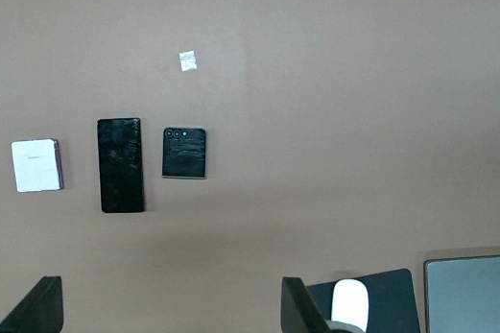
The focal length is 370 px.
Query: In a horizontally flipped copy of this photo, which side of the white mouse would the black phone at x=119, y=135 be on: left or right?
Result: right
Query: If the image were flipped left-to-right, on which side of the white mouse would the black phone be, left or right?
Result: right
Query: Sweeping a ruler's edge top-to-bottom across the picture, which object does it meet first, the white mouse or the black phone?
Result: the black phone
